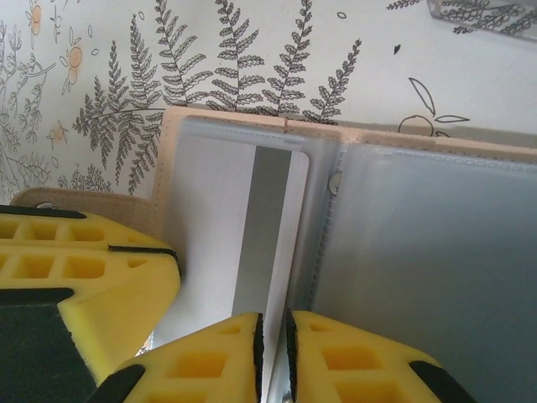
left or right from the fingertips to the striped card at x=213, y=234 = left
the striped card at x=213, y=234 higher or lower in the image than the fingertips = higher
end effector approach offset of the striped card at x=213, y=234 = 1.1 in
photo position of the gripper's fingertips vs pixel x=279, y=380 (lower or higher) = higher
